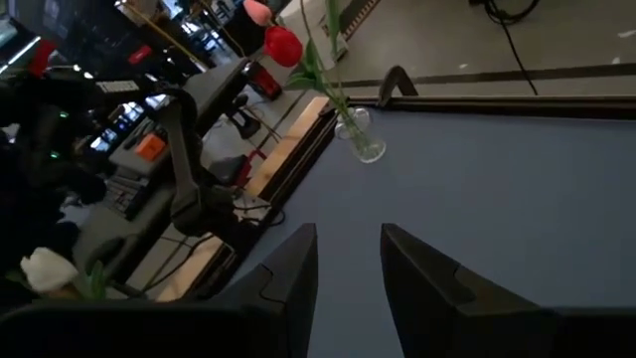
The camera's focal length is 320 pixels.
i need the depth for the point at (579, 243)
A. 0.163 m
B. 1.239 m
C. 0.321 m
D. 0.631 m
C

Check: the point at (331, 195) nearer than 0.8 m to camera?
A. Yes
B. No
A

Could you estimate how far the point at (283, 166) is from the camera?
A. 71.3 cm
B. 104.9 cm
A

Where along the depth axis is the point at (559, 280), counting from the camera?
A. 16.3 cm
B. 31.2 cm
B

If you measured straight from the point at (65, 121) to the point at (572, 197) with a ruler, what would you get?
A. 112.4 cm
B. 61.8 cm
B

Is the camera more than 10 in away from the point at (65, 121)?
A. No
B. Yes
B

